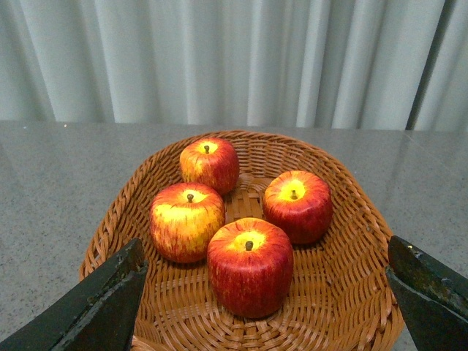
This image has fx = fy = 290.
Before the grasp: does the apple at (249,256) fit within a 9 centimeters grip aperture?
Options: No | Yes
Yes
